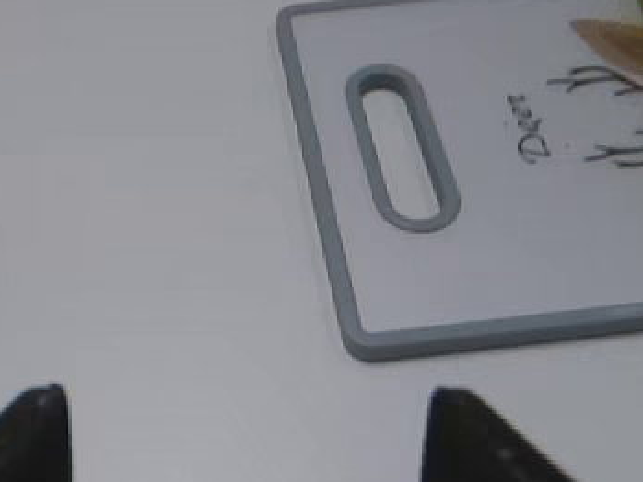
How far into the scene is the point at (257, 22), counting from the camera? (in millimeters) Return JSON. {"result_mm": 512}
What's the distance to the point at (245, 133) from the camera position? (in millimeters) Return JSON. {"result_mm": 462}
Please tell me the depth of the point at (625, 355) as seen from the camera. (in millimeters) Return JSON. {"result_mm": 395}
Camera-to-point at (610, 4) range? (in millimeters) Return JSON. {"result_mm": 519}
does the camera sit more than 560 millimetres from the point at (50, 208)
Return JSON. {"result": false}
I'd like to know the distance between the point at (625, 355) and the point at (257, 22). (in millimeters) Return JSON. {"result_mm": 264}
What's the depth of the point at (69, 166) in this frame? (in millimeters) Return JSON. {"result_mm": 444}
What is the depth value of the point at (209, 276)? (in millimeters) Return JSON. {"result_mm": 408}
